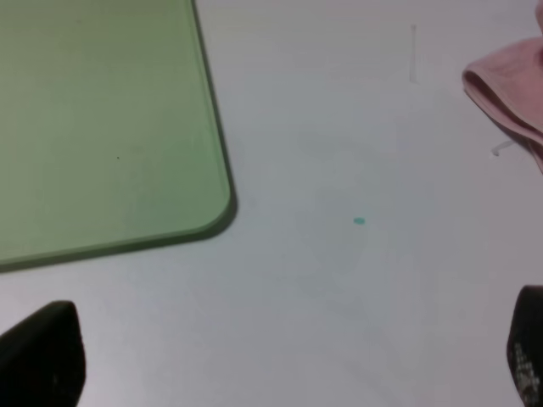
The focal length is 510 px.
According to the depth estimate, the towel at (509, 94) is 17.6 in from the camera.
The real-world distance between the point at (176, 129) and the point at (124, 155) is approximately 2.0 in.
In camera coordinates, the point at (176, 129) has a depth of 17.7 in.
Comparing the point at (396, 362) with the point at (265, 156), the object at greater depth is the point at (265, 156).
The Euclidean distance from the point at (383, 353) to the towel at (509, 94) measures 9.9 in.
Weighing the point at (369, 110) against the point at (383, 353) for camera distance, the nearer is the point at (383, 353).
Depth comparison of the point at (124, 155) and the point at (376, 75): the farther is the point at (376, 75).
